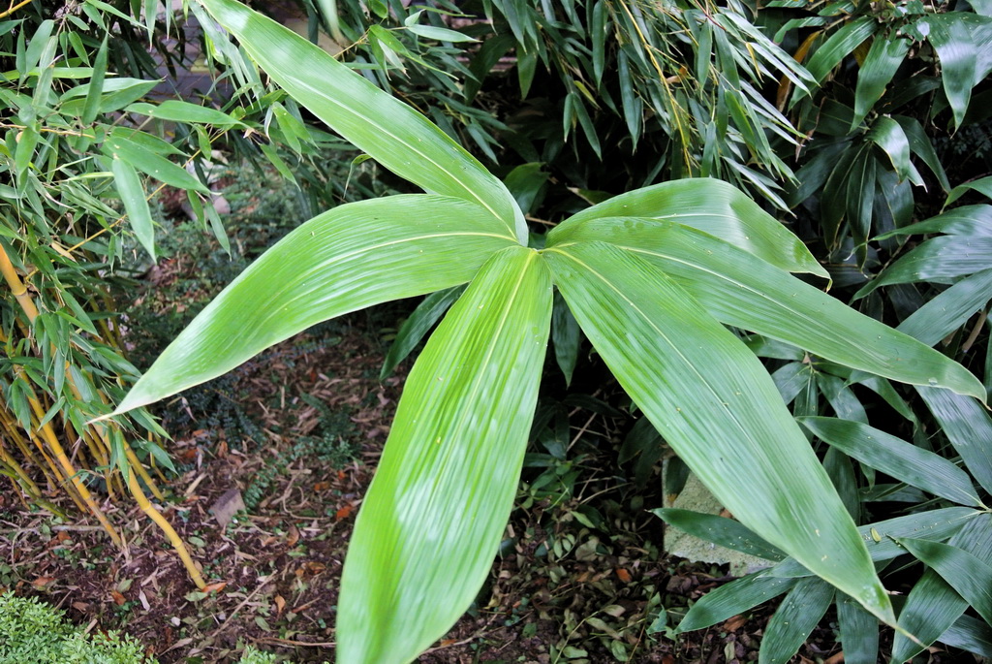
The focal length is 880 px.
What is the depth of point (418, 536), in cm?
61.5
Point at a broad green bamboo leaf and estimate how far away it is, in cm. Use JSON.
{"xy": [447, 467], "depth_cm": 64.1}
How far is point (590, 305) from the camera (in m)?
0.768
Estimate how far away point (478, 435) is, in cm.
65.6
